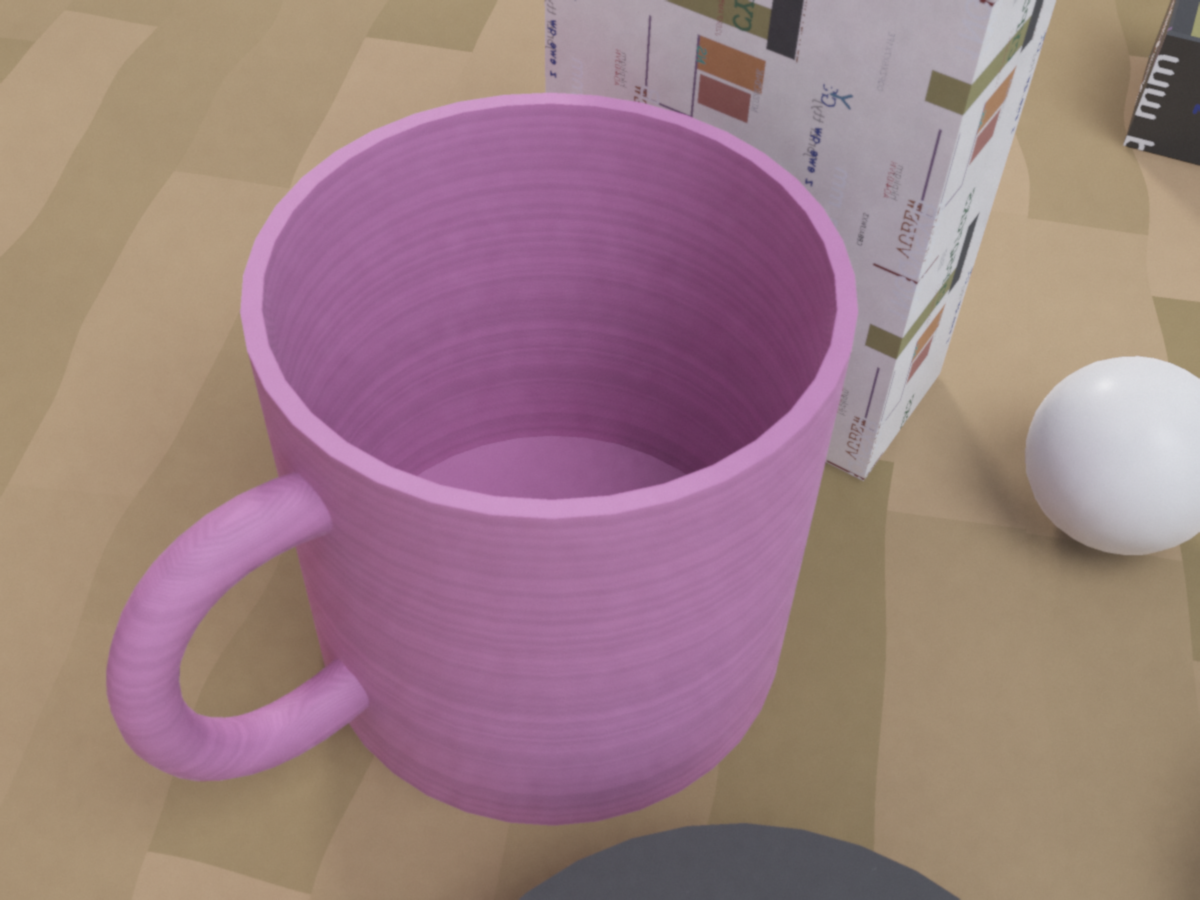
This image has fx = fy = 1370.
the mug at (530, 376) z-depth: 28 cm
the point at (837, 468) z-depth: 30 cm
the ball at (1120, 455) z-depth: 26 cm
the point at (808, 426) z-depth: 19 cm
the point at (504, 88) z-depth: 38 cm
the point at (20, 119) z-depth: 37 cm
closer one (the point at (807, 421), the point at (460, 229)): the point at (807, 421)
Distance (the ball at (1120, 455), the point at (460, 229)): 13 cm
